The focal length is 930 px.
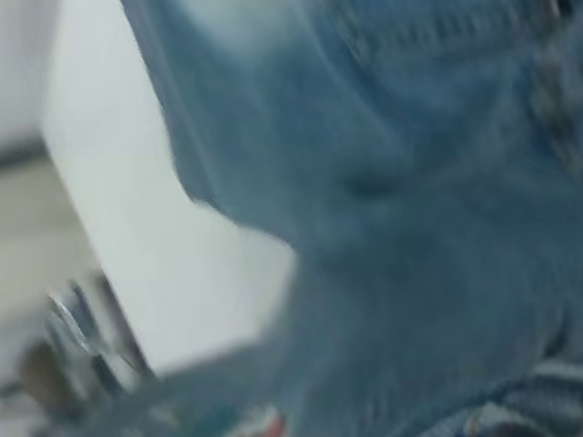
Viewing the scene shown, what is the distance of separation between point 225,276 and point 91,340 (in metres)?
1.350

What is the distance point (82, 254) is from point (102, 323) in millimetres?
712

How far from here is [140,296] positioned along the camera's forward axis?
0.866m

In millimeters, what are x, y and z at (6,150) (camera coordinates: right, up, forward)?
(-344, 83, 1112)

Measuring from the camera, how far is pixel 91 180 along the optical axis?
0.853 meters

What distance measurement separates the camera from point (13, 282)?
3.515 feet

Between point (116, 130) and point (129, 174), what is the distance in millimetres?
38

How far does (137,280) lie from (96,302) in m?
0.962

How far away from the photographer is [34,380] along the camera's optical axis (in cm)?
257.9

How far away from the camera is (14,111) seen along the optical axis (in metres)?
1.015

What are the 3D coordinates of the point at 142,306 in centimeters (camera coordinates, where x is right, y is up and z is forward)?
(-14.1, -8.4, 87.8)

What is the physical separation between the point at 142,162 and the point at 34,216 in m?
0.425

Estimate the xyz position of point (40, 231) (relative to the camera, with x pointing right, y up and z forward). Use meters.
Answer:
(-0.290, -0.015, 1.064)

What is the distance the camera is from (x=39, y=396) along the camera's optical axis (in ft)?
8.411

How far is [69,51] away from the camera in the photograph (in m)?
0.738

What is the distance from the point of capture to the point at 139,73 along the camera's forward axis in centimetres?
60.6

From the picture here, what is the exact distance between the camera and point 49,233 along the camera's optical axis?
1069 millimetres
